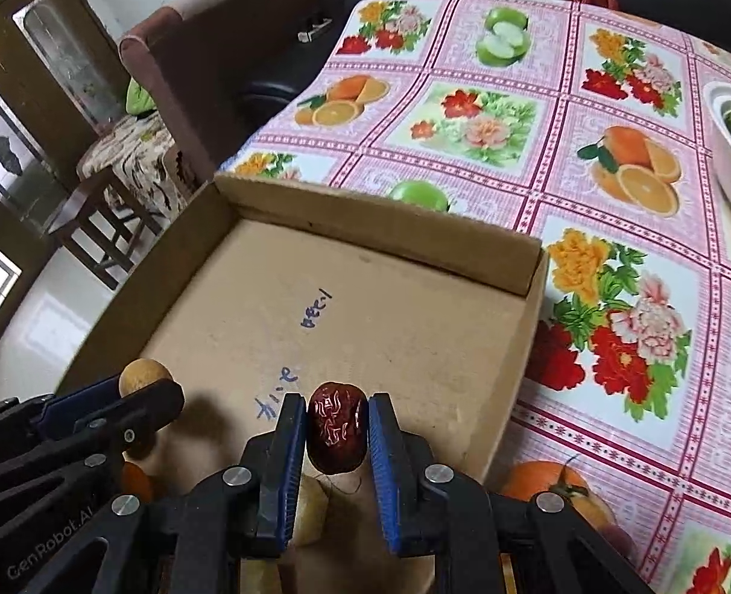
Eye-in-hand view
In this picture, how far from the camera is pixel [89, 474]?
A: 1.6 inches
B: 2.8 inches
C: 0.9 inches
B
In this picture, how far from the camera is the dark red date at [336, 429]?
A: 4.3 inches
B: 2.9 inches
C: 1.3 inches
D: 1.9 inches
A
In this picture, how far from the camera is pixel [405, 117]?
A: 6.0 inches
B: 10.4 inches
B
